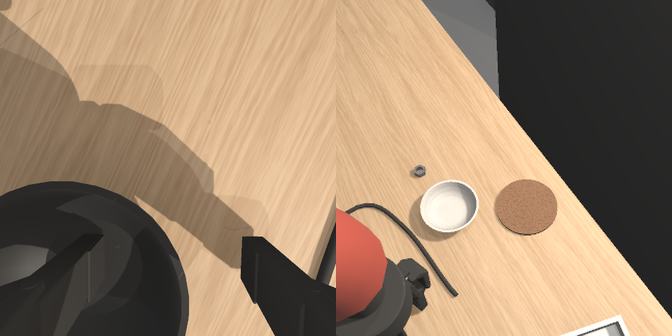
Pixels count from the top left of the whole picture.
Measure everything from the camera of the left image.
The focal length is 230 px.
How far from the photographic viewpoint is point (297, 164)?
12.2cm

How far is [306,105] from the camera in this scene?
120 mm

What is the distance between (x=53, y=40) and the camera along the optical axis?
4.97 inches

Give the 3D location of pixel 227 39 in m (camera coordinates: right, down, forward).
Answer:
(0.031, -0.068, 0.121)

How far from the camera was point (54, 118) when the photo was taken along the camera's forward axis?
128mm

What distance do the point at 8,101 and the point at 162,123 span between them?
82 millimetres

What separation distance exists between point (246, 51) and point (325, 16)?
45 mm

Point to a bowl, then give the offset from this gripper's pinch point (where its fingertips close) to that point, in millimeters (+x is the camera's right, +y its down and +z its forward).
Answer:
[54, 224], offset (-60, -17, 1)

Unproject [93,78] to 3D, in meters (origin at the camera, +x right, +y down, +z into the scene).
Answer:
(-0.039, -0.047, 0.126)

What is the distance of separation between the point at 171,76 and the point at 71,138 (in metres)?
0.062

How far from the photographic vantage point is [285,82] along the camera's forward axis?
4.74 inches

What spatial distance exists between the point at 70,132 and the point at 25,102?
28mm

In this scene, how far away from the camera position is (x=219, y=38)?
121mm

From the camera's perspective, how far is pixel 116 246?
0.126 meters

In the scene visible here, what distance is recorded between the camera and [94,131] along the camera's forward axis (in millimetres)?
127
